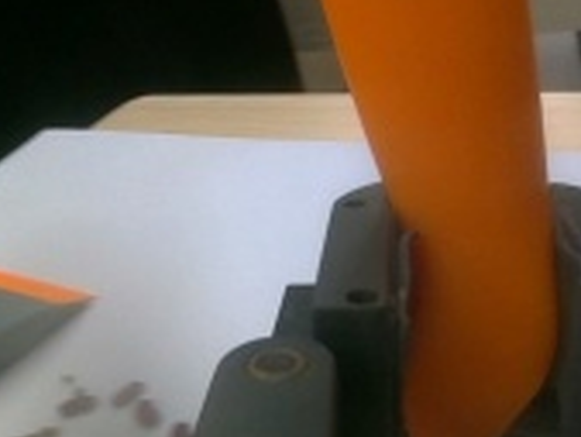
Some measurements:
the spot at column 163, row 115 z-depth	70.4 cm
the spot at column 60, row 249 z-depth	51.2 cm
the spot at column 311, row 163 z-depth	48.7 cm
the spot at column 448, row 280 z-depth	9.0 cm
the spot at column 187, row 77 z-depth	158.2 cm
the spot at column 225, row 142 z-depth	56.1 cm
